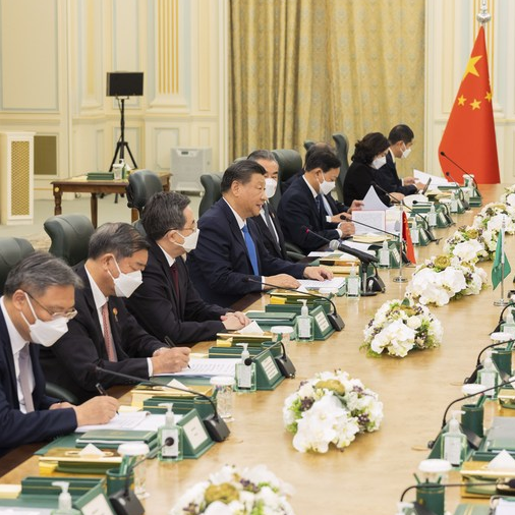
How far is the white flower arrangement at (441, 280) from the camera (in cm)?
538.3
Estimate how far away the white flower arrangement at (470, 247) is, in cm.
624.0
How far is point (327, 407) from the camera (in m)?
3.352
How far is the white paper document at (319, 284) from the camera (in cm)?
574.2
